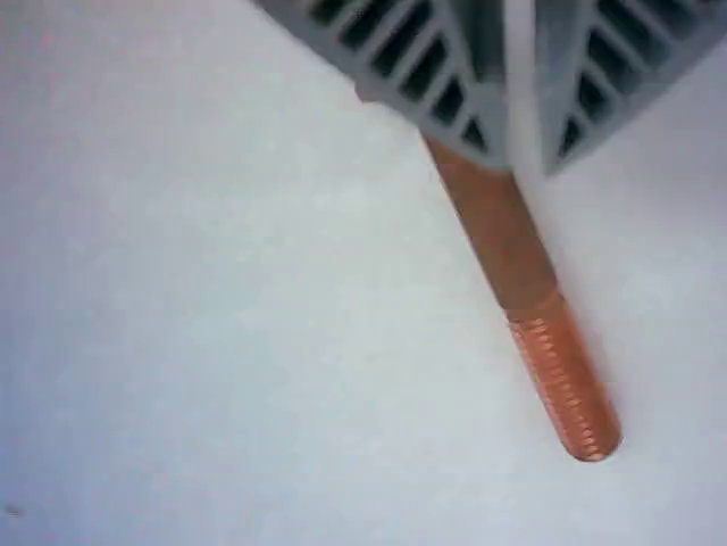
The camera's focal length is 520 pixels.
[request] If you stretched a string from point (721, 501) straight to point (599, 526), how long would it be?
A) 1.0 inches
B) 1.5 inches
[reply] B)
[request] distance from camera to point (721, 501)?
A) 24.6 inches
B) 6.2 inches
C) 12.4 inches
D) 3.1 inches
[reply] B)
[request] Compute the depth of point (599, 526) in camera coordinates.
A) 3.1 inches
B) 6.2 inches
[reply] B)
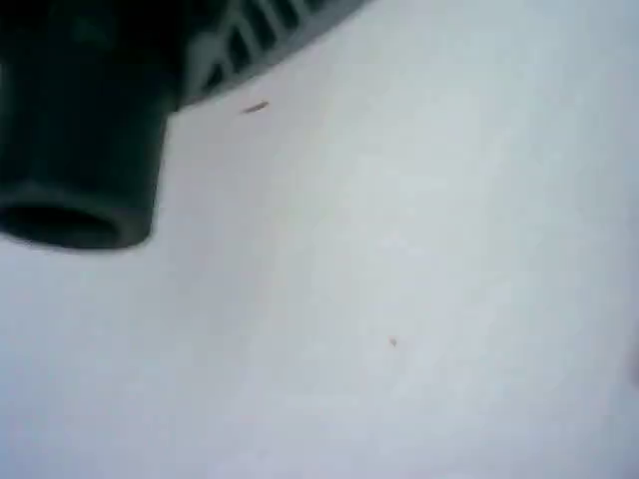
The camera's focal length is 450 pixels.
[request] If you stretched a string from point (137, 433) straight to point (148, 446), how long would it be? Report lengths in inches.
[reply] 0.4 inches
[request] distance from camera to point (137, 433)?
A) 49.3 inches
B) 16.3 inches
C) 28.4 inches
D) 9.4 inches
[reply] D)
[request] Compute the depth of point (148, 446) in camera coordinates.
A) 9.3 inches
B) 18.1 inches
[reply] A)
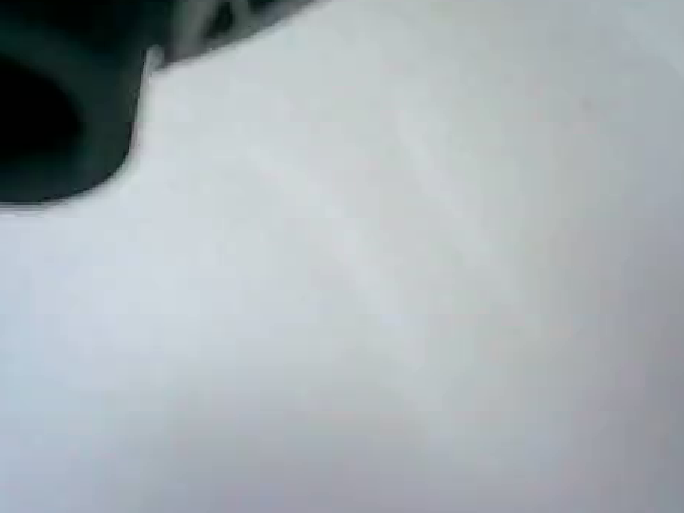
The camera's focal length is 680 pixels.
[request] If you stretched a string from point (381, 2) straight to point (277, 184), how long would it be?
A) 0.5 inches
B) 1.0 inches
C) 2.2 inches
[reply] C)
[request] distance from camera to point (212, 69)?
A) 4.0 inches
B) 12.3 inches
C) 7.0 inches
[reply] C)
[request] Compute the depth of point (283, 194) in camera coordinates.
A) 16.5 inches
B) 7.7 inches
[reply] B)
